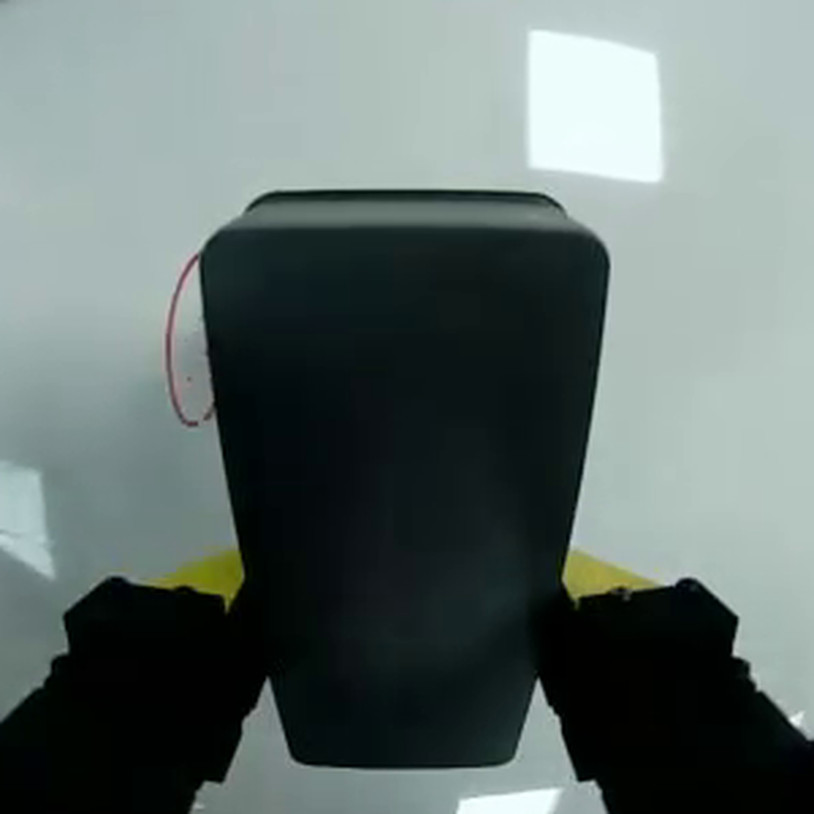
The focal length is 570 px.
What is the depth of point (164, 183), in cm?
14.8
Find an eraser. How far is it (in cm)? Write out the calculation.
Location: (408, 473)
Opposite edges: (226, 480), (579, 480)
Size in the image = 579 - 226 = 353 px
Physical size ≈ 4.9 cm
Distance = focal length × physical size / size in the image = 570 × 4.9 / 353 = 7.9 cm
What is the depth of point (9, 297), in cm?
14.7
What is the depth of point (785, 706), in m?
0.19
